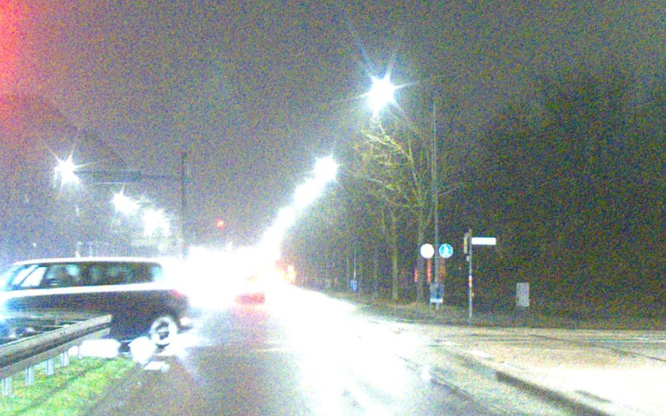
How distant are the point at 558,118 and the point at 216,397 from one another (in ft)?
192

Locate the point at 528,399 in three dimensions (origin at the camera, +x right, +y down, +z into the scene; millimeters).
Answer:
(2516, 2349, 14377)

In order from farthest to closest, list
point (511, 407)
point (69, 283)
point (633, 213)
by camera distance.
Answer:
point (633, 213)
point (69, 283)
point (511, 407)

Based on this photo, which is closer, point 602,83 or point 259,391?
point 259,391

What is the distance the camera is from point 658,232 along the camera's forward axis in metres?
59.1

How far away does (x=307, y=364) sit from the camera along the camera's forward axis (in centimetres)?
1935

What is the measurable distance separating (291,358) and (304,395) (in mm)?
5933

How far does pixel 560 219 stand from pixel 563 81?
39.7 feet

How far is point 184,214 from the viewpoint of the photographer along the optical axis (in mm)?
45154

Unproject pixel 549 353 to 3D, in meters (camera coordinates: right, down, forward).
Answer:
(4.31, 2.77, 22.26)

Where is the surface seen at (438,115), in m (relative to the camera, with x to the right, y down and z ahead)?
(5.23, -4.36, 56.26)

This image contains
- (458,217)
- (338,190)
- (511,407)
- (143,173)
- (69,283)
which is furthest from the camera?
(338,190)

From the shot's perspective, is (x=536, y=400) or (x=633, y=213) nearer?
(x=536, y=400)

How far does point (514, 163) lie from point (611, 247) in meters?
15.5

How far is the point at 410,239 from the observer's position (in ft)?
175

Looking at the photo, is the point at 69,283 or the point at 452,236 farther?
the point at 452,236

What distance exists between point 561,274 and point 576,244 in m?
1.86

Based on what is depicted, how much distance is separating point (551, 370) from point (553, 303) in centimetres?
3853

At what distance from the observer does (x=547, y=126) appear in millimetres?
70841

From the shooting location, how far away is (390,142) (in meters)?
58.1

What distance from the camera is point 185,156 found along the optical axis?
1787 inches

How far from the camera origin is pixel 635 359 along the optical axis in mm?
21380

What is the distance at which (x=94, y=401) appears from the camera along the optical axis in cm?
1236
